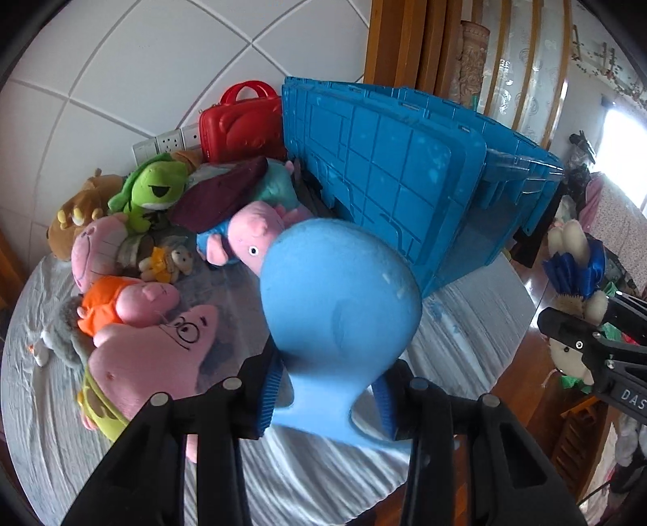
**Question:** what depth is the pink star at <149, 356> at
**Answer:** 220 millimeters

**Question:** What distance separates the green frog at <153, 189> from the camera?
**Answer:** 364 millimeters

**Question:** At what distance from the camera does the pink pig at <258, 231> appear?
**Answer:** 332 millimeters

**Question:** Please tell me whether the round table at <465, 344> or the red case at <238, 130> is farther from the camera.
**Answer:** the red case

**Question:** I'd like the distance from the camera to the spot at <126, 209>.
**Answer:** 371 millimeters

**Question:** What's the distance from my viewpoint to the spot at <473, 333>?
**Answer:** 379 millimeters

